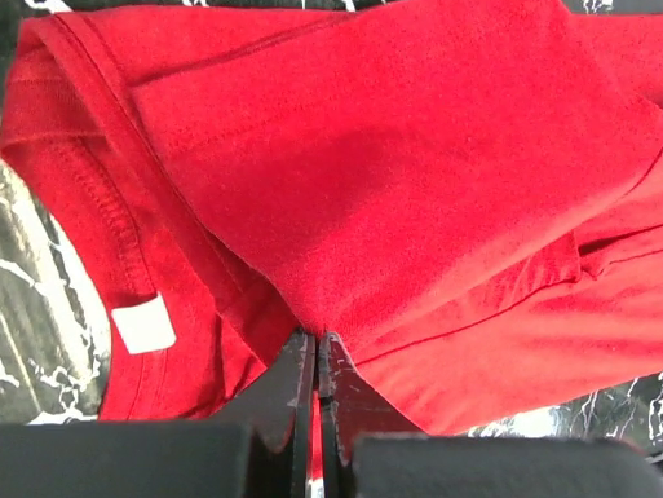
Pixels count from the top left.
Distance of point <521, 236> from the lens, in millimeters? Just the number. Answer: 191
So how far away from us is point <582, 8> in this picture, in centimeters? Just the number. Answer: 25.1
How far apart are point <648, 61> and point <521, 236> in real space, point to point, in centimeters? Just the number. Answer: 14.2
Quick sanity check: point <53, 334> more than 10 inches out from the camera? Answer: no
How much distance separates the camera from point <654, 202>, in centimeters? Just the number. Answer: 30.6
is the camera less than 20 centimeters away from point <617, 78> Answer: no
